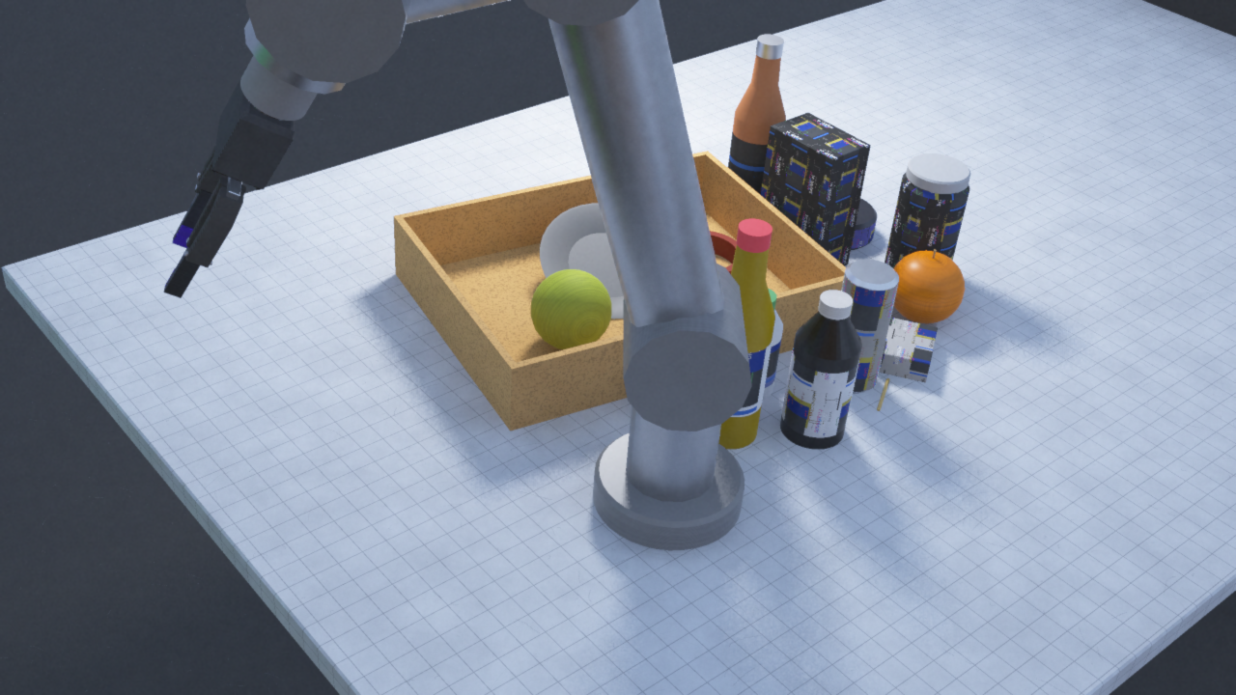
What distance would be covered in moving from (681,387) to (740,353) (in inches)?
2.25

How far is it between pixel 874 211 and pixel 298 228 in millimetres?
677

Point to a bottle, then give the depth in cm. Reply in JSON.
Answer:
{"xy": [822, 375], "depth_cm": 129.9}

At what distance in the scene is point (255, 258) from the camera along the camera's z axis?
5.113 ft

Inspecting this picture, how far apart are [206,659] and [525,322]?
3.047 ft

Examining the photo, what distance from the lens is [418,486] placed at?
4.171ft

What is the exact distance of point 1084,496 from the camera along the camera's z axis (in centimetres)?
132.1

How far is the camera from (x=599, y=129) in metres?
1.018

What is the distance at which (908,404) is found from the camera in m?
1.419

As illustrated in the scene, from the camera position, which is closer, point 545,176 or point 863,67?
point 545,176

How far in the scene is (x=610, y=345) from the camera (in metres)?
1.346

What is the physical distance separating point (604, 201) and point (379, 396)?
1.360 ft

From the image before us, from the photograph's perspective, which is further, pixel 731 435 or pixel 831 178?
pixel 831 178

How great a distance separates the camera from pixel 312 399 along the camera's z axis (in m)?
1.364

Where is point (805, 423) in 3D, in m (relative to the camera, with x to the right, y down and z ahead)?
(0.180, 0.073, 1.336)

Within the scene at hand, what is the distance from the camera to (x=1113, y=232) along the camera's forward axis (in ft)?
5.681

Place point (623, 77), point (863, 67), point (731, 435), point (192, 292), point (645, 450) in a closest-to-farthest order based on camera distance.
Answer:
point (623, 77) → point (645, 450) → point (731, 435) → point (192, 292) → point (863, 67)

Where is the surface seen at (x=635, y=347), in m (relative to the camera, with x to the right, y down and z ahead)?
(0.014, 0.000, 1.115)
